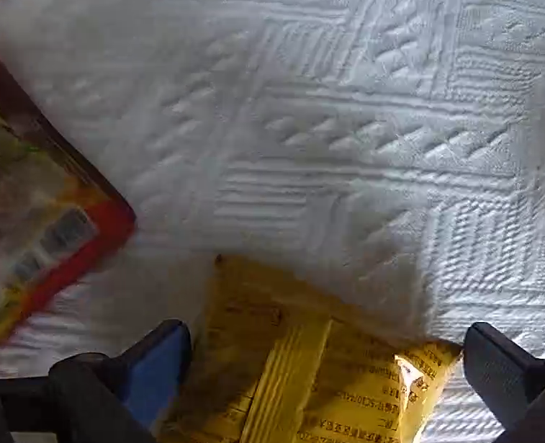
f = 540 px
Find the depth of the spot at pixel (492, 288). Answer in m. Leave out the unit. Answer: 0.17
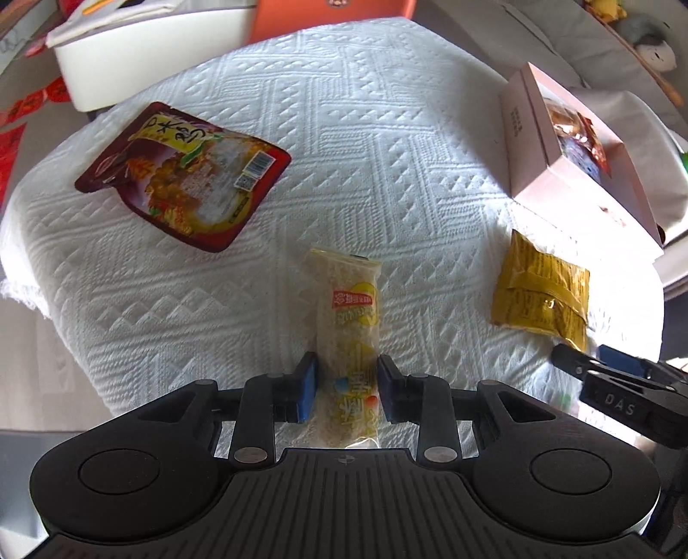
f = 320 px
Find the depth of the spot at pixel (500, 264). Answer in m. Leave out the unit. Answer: 0.22
